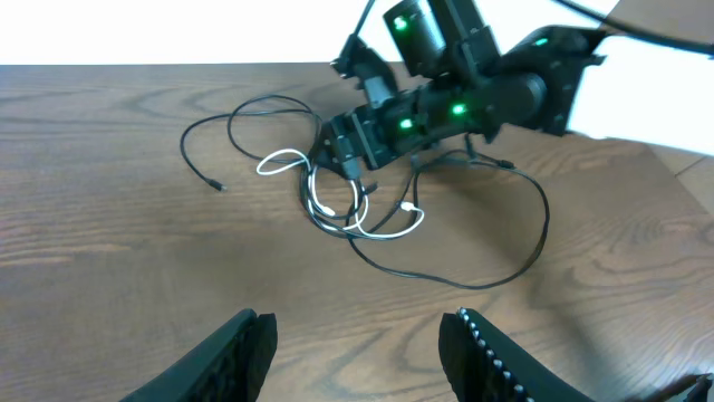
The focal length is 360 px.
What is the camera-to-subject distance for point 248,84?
0.649 metres

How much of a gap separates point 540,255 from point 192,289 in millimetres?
532

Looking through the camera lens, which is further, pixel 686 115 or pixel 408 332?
pixel 408 332

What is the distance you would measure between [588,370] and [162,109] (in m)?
0.747

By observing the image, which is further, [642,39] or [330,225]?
[330,225]

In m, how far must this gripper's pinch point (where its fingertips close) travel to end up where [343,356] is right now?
0.376

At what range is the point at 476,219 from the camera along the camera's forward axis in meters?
0.612

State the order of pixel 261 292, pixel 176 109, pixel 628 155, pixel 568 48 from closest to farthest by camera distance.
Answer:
pixel 568 48, pixel 261 292, pixel 176 109, pixel 628 155

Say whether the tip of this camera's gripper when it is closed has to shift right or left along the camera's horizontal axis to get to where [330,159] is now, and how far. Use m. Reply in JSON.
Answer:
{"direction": "left", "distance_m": 0.032}

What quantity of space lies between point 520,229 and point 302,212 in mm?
373

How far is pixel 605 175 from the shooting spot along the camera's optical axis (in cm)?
76.9

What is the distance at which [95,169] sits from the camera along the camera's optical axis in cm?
48.9

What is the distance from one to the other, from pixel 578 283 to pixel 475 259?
18.5 centimetres

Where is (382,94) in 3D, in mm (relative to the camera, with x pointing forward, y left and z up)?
(380, -23, 112)

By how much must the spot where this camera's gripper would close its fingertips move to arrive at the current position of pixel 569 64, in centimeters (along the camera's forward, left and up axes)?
(14.1, -13.9, 12.4)

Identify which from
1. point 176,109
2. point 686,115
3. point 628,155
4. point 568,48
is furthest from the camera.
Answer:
point 628,155

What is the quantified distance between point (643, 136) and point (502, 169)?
47.2 centimetres

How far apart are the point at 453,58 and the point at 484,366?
0.865 feet

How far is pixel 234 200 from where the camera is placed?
0.516 metres

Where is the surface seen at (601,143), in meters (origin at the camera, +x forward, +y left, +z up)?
(0.836, -0.563, 0.135)

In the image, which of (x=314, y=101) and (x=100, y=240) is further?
(x=314, y=101)

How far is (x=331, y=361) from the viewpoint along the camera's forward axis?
0.432 meters

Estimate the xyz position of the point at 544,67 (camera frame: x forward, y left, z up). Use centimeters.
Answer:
(24.5, -12.6, 9.1)

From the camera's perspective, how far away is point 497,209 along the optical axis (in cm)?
63.5

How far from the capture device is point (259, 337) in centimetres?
9.5

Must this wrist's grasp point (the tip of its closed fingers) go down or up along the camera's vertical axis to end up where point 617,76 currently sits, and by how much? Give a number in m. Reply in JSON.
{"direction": "up", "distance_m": 0.112}

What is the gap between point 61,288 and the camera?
1.315ft
